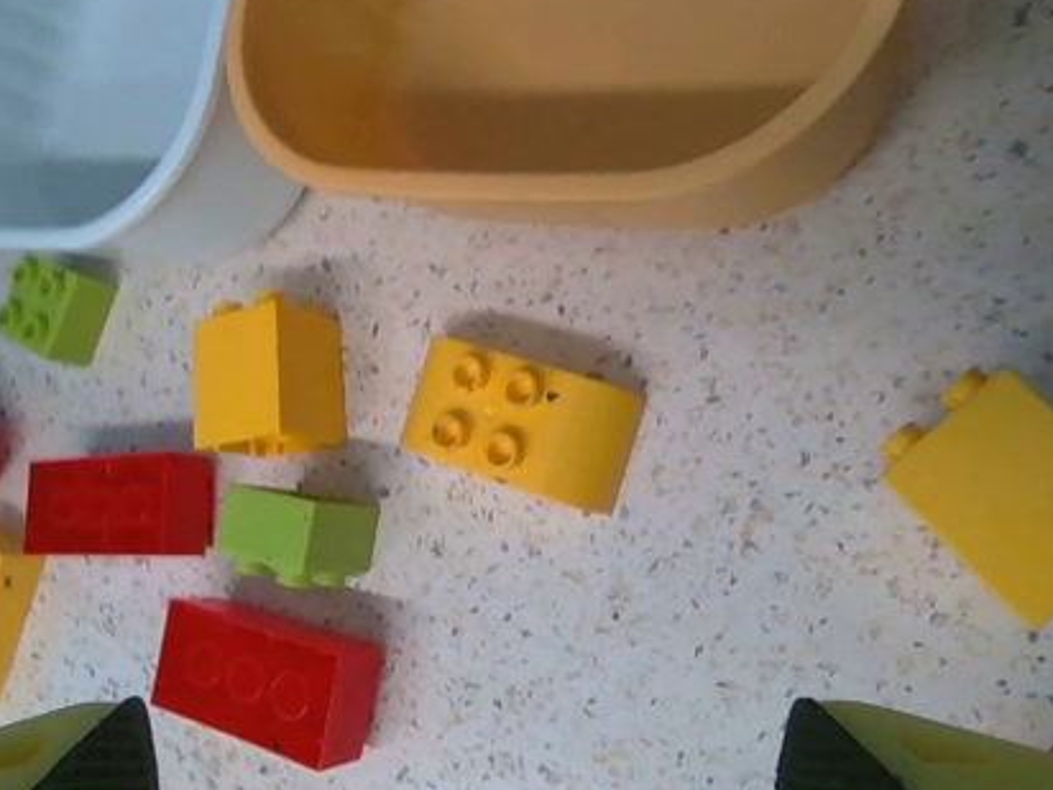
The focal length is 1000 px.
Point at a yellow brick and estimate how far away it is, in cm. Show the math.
Pixel: (525, 423)
Endpoints: (418, 392), (628, 456)
Size in pixels = √((628 - 418)² + (456 - 392)²) = 220 px
Physical size ≈ 5.7 cm
Depth = focal length × physical size / size in pixels = 1000 × 5.7 / 220 = 25.9 cm
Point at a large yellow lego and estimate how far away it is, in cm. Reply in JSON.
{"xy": [1005, 479], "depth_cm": 18.5}
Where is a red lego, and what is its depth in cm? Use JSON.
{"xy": [256, 676], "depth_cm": 27.5}
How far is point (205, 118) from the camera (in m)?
0.258
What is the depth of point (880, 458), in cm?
22.5
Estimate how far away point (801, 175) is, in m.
0.211
